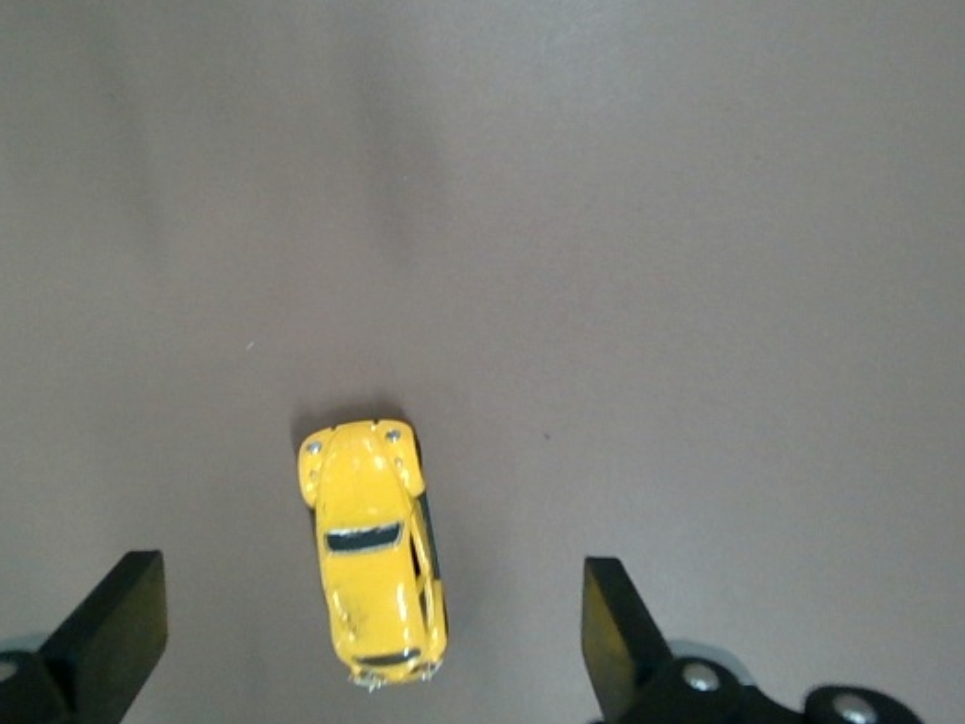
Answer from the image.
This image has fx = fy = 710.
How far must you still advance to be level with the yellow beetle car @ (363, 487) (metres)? 0.099 metres.
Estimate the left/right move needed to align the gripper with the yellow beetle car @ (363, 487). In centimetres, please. It's 1.2 centimetres left.
